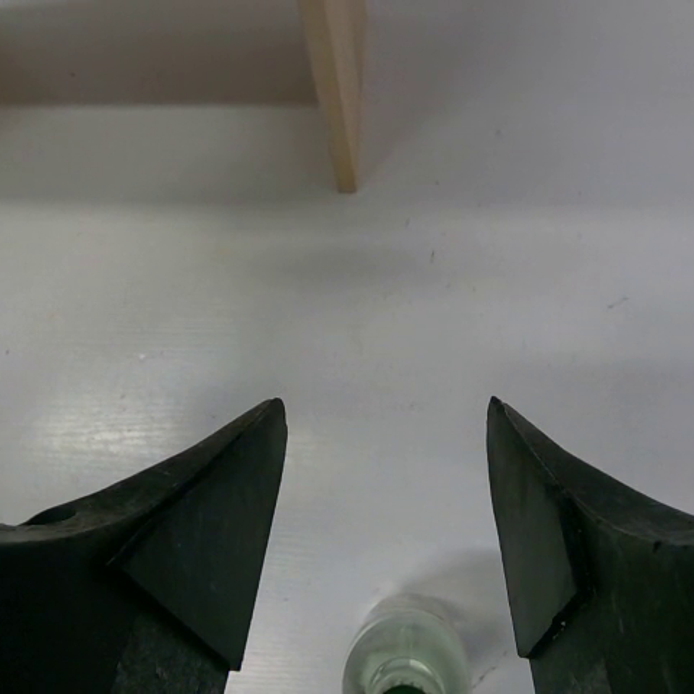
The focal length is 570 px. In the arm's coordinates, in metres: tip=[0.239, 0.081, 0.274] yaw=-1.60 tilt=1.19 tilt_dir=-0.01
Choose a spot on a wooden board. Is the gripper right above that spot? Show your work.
Wooden board: pixel (336, 64)
Going straight down, the gripper lands at: (415, 487)
Gap right in the picture ≈ -0.045 m
Gap up in the picture ≈ 0.246 m
Picture right, in the arm's axes = (cos(yaw), sin(yaw)) = (cos(-1.60), sin(-1.60)) = (-0.029, -1.000)
Picture up, in the arm's axes = (-sin(yaw), cos(yaw)) = (1.000, -0.029)
Move = gap right · picture right + gap up · picture up = -0.045 · (-0.029, -1.000) + 0.246 · (1.000, -0.029) = (0.247, 0.038) m
Target = tip + move = (0.239, 0.081) + (0.247, 0.038) = (0.486, 0.119) m
Length of the move = √(0.247² + 0.038²) = 0.250 m
Lined up (within 0.02 m)? 0.250 ≥ 0.02, so no
